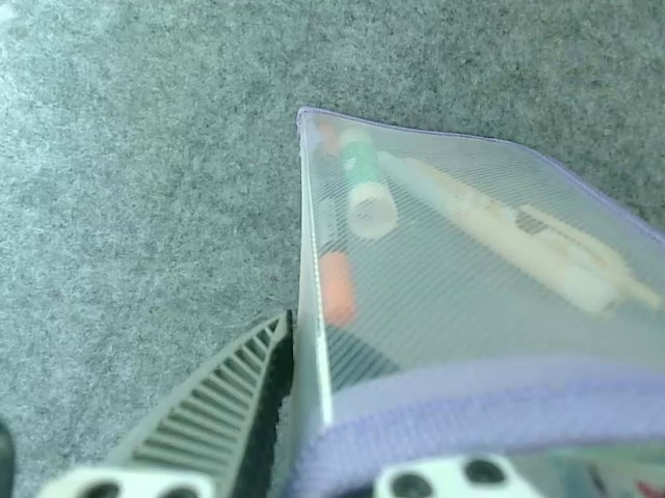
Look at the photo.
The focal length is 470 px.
the surface at [371, 92] distance from viewpoint: 9 inches
sensor-to-surface at [211, 223] distance: 9 inches
the surface at [126, 362] z distance from camera: 10 inches
the surface at [43, 112] to the surface at [103, 264] straight line: 3 inches
the surface at [103, 264] range from camera: 9 inches
